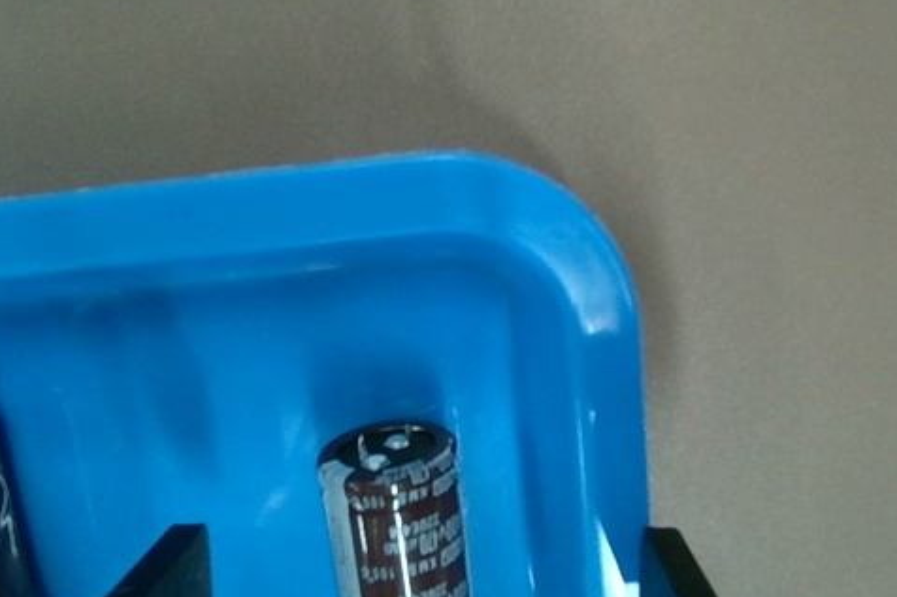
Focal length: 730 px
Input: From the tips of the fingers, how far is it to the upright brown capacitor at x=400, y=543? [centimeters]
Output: 2.2 centimeters
